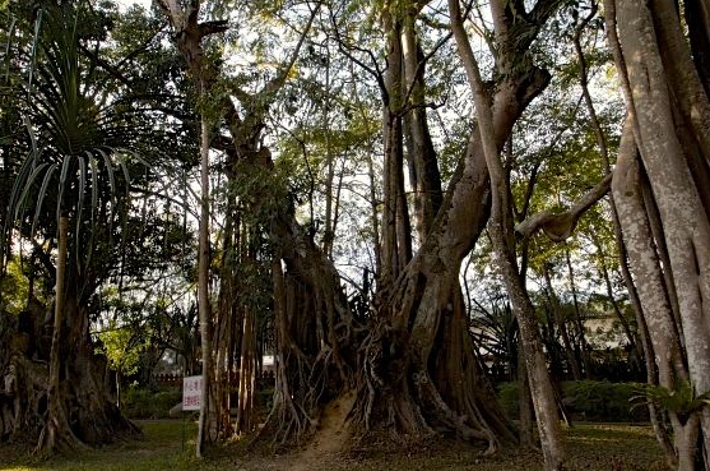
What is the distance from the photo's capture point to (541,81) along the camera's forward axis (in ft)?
24.1

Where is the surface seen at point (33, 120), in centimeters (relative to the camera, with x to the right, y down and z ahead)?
(-373, -132, 710)

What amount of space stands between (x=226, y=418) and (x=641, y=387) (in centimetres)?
579

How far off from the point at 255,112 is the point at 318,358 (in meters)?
3.53

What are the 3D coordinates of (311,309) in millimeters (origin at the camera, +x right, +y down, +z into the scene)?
(-665, 1132, 9341)

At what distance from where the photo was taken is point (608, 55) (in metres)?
8.06

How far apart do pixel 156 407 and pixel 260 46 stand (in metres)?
11.5

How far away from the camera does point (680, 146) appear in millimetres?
5363

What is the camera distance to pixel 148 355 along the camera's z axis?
19.6 meters

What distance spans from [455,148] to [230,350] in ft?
16.1

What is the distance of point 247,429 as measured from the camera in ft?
29.2

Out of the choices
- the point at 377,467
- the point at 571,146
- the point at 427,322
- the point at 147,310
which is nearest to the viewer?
the point at 377,467

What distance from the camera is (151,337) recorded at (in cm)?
1350

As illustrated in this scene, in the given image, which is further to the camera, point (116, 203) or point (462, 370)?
point (462, 370)

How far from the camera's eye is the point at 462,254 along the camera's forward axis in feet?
27.6

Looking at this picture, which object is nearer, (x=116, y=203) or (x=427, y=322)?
(x=116, y=203)

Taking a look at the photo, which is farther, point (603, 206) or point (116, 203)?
point (603, 206)

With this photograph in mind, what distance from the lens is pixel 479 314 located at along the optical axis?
690 inches

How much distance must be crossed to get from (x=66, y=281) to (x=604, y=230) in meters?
12.0

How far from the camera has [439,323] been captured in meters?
8.33

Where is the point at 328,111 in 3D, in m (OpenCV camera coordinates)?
(-0.41, -1.85, 9.28)

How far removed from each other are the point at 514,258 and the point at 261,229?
14.3ft

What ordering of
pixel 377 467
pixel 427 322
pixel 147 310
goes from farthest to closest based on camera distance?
pixel 147 310 → pixel 427 322 → pixel 377 467
